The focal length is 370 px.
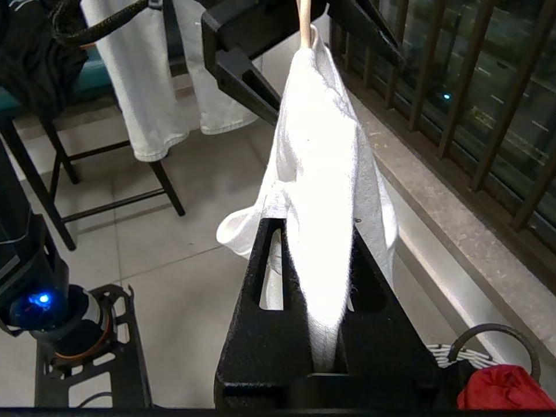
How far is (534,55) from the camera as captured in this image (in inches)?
24.87

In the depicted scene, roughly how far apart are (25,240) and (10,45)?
787 mm

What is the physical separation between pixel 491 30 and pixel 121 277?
1.114m

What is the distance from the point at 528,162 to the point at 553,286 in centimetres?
24.0

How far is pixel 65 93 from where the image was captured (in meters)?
0.979

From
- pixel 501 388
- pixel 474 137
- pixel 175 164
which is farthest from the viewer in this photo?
pixel 175 164

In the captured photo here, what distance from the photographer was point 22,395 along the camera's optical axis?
3.015 feet

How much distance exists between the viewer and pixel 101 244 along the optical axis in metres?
1.224

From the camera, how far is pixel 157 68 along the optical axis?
84.8cm

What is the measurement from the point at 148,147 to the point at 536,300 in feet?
2.923

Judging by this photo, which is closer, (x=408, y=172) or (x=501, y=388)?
(x=501, y=388)

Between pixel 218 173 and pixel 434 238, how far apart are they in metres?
0.855

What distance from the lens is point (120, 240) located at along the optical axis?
1229mm

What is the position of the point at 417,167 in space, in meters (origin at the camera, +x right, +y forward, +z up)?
(0.373, 1.002, 0.109)

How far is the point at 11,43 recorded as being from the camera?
894mm

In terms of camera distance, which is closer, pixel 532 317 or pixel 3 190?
pixel 3 190

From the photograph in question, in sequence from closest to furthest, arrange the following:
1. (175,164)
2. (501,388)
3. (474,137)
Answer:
1. (501,388)
2. (474,137)
3. (175,164)

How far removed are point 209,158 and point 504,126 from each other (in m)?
1.079

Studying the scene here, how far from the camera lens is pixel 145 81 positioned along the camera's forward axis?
0.853 meters

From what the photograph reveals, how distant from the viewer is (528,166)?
73.7 centimetres

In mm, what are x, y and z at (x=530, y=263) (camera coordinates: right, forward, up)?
(493, 731, -107)

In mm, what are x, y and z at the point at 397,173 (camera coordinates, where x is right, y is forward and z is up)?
(318, 1005, 94)

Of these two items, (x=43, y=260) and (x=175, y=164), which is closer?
(x=43, y=260)
